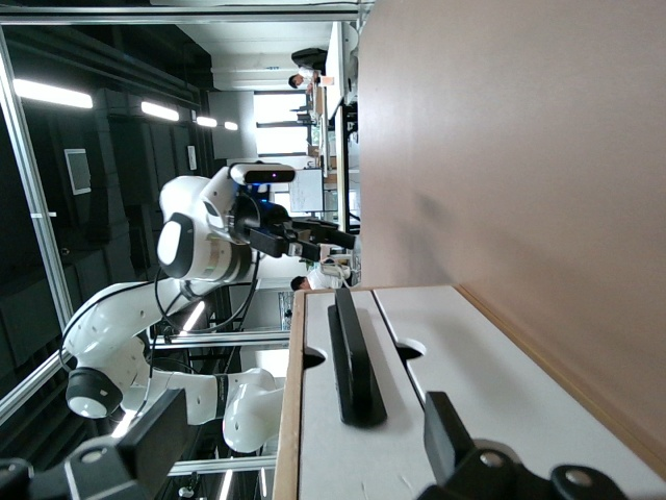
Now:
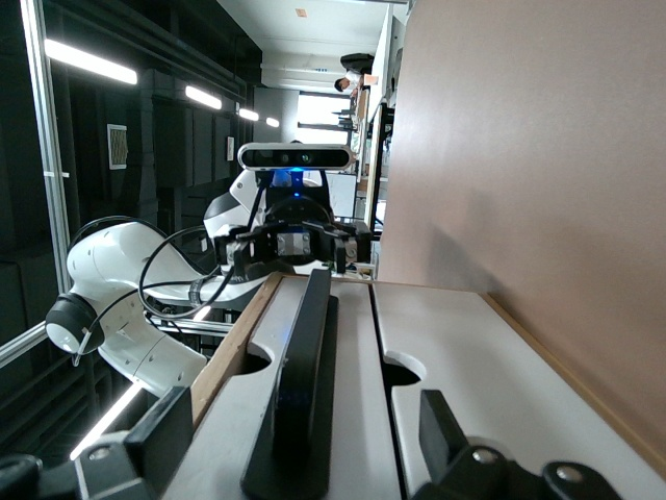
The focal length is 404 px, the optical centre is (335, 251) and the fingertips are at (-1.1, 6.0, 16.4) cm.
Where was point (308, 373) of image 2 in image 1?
[366, 359]
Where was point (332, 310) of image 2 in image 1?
[354, 316]
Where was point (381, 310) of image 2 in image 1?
[385, 310]
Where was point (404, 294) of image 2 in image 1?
[398, 294]
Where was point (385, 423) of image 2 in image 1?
[407, 382]
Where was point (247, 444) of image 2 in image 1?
[334, 403]
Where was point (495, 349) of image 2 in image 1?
[468, 327]
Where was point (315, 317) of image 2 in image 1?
[354, 323]
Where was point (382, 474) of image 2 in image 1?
[413, 407]
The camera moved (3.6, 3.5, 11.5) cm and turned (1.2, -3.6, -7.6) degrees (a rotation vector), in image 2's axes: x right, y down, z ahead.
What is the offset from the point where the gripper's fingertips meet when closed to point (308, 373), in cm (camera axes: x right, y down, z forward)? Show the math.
In image 1: (366, 359)
Lens distortion: small
Without the rotation = (366, 359) rotated by (-1.2, 3.6, 7.6) degrees = (377, 374)
Shift in x = 377 - 308 = 69 px
Pixels from centre = 377 - 335 = 42 px
Depth = (focal length * move right - pixels from centre * move ahead) / shift = (404 * 3.6 - 42 * 11.5) / 69 = (1454.4 - 483) / 69 = 971.4 / 69 = 14.1 cm
Right of the camera = (x - centre x) * depth / focal length = (308 - 335) * 14.1 / 404 = -0.9 cm
Down from the camera = (y - centre y) * depth / focal length = (373 - 251) * 14.1 / 404 = 4.3 cm
Offset = (right, down, depth) - fingertips = (-0.9, 4.3, 14.1) - (-1.1, 6.0, 16.4) = (0.2, -1.7, -2.3) cm
Between the fingers? no
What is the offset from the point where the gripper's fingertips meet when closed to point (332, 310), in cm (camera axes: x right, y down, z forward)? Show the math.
In image 1: (354, 316)
Lens distortion: small
Without the rotation = (354, 316) rotated by (-1.2, 3.6, 7.6) degrees = (370, 329)
Shift in x = 370 - 332 = 38 px
Pixels from centre = 370 - 335 = 35 px
Depth = (focal length * move right - pixels from centre * move ahead) / shift = (404 * 3.6 - 35 * 11.5) / 38 = (1454.4 - 402.5) / 38 = 1051.9 / 38 = 27.7 cm
Right of the camera = (x - centre x) * depth / focal length = (332 - 335) * 27.7 / 404 = -0.2 cm
Down from the camera = (y - centre y) * depth / focal length = (310 - 251) * 27.7 / 404 = 4.0 cm
Offset = (right, down, depth) - fingertips = (-0.2, 4.0, 27.7) - (-1.1, 6.0, 16.4) = (0.9, -2.0, 11.3) cm
Between the fingers? no
